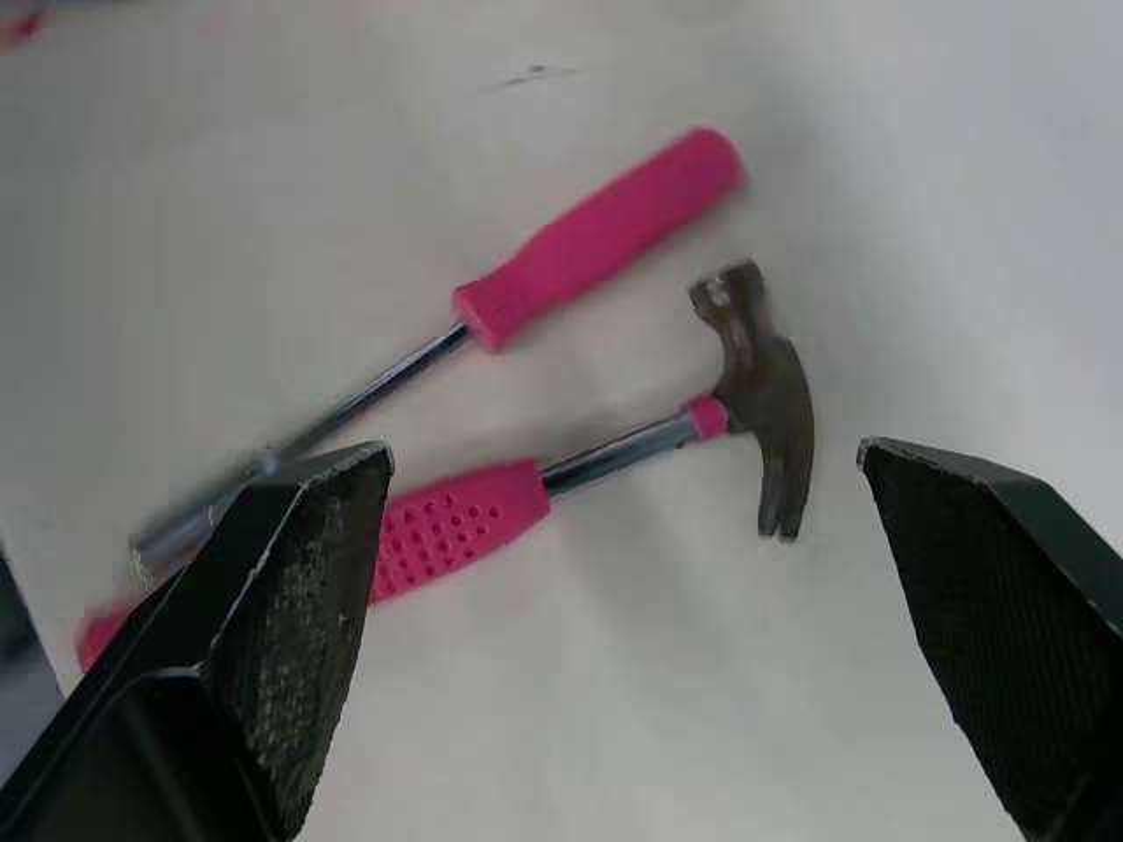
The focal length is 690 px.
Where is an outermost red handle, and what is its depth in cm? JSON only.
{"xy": [669, 192], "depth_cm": 17.7}
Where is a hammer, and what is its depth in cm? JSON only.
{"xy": [443, 527], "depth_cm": 15.6}
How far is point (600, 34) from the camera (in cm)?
19.3
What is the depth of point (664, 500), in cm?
17.9
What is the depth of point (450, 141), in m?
0.179
